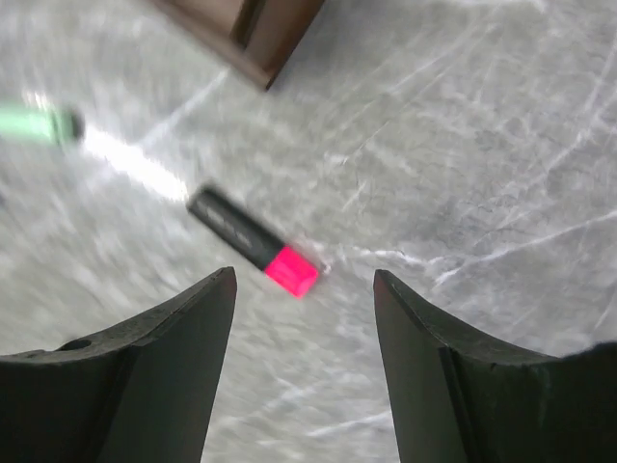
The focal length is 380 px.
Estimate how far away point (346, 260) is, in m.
0.291
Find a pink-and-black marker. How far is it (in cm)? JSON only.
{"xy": [264, 250], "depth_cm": 27.2}
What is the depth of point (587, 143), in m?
0.265
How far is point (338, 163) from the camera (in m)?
0.272
